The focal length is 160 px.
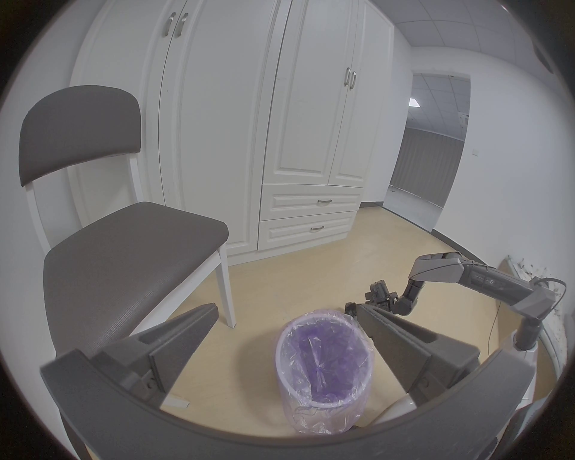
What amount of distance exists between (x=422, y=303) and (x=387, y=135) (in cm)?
215.0

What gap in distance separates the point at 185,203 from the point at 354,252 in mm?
1104

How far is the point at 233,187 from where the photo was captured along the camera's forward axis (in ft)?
1.99

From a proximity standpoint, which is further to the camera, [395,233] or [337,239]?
[395,233]

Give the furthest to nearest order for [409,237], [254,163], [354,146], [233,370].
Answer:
[409,237], [354,146], [254,163], [233,370]

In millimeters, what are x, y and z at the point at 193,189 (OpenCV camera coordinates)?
(-355, -157, 524)

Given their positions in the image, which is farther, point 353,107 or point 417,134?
point 417,134

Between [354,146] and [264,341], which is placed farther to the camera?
[354,146]

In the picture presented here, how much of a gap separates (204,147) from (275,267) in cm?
68.0

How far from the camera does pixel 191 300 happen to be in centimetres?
58.5

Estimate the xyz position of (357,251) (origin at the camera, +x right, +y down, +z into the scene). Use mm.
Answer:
(549, 160, 1129)

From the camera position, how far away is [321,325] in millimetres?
374

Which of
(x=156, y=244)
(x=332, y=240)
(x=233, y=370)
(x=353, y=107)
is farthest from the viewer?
(x=332, y=240)

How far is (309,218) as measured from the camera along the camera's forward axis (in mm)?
913

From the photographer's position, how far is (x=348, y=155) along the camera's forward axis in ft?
2.70

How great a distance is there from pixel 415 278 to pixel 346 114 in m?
0.82

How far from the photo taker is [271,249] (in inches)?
35.57

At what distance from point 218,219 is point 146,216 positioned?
344mm

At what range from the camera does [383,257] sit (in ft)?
3.58

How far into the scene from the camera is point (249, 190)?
649mm

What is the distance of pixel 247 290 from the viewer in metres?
0.70

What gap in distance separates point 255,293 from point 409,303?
2.030ft

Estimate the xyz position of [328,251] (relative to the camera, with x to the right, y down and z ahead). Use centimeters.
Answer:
(29.3, 15.1, 107.2)
